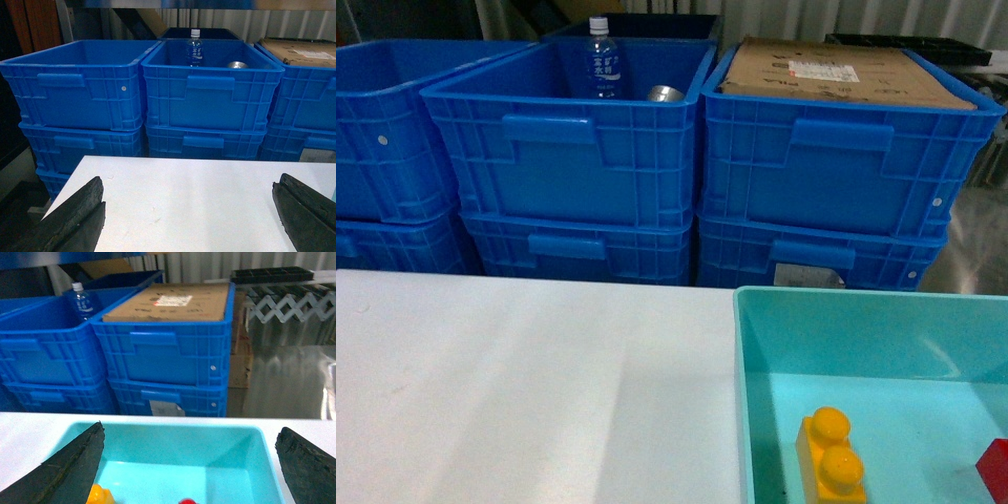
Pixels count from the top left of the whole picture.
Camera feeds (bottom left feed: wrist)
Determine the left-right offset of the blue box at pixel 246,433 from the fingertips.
Right 0.107 metres

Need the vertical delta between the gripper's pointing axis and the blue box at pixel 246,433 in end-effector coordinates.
Down 0.163 metres

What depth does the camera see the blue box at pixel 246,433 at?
Approximately 0.329 metres

